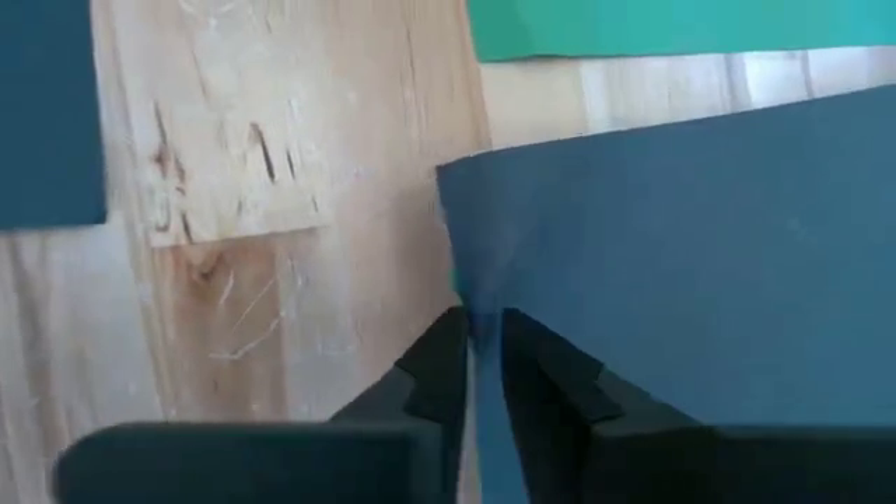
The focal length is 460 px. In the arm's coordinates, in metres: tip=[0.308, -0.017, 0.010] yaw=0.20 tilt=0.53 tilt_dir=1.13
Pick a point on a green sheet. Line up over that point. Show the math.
Green sheet: pixel (524, 28)
Where the gripper would land: (452, 321)
Error right in the image: about 0.025 m
Error up in the image: about 0.093 m
Image right, in the arm's axes = (cos(yaw), sin(yaw)) = (cos(0.20), sin(0.20)) = (0.980, 0.199)
Image up, in the arm's axes = (-sin(yaw), cos(yaw)) = (-0.199, 0.980)
Move = error right * image right + error up * image up = 0.025 * (0.980, 0.199) + 0.093 * (-0.199, 0.980) = (0.006, 0.096) m
Goal = tip + move = (0.308, -0.017) + (0.006, 0.096) = (0.314, 0.079) m
Distance to move = sqrt(0.006^2 + 0.096^2) = 0.096 m
Already lined up (within 0.02 m)? 0.096 >= 0.02, so no
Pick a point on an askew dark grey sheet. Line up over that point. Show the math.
Askew dark grey sheet: pixel (689, 238)
Where the gripper would land: (452, 321)
Error right in the image: about 0.091 m
Error up in the image: about 0.027 m
Image right, in the arm's axes = (cos(yaw), sin(yaw)) = (cos(0.20), sin(0.20)) = (0.980, 0.199)
Image up, in the arm's axes = (-sin(yaw), cos(yaw)) = (-0.199, 0.980)
Move = error right * image right + error up * image up = 0.091 * (0.980, 0.199) + 0.027 * (-0.199, 0.980) = (0.084, 0.045) m
Goal = tip + move = (0.308, -0.017) + (0.084, 0.045) = (0.392, 0.028) m
Distance to move = sqrt(0.084^2 + 0.045^2) = 0.095 m
Already lined up (within 0.02 m)? 0.095 >= 0.02, so no
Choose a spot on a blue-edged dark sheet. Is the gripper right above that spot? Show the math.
Blue-edged dark sheet: pixel (51, 165)
Where the gripper would land: (452, 321)
Error right in the image: about -0.096 m
Error up in the image: about 0.037 m
Image right, in the arm's axes = (cos(yaw), sin(yaw)) = (cos(0.20), sin(0.20)) = (0.980, 0.199)
Image up, in the arm's axes = (-sin(yaw), cos(yaw)) = (-0.199, 0.980)
Move = error right * image right + error up * image up = -0.096 * (0.980, 0.199) + 0.037 * (-0.199, 0.980) = (-0.101, 0.017) m
Goal = tip + move = (0.308, -0.017) + (-0.101, 0.017) = (0.207, 0.000) m
Distance to move = sqrt((-0.101)^2 + 0.017^2) = 0.102 m
Lined up (within 0.02 m)? 0.102 >= 0.02, so no
